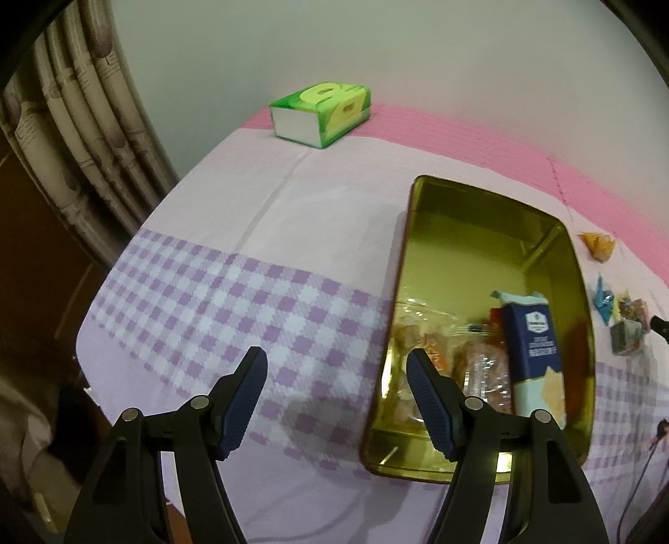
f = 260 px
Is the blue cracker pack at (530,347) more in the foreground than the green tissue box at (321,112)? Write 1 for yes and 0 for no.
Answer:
1
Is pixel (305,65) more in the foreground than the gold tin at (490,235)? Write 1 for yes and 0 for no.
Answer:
0
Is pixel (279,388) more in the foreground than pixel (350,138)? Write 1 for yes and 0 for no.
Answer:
1
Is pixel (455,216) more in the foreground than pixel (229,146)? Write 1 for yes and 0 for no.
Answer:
1
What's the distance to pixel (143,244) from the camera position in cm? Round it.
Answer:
25
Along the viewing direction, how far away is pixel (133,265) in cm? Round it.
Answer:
24
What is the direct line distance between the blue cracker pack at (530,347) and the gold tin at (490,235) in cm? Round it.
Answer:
13
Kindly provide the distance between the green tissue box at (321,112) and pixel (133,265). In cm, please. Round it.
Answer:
30
